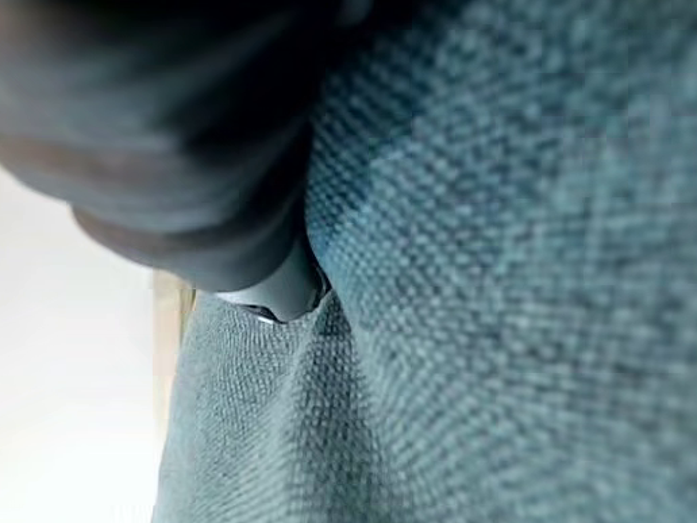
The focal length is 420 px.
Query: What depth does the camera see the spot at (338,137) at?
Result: Roughly 3.0 inches
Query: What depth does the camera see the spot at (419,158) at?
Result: Roughly 2.8 inches
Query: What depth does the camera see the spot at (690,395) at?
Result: Roughly 2.0 inches
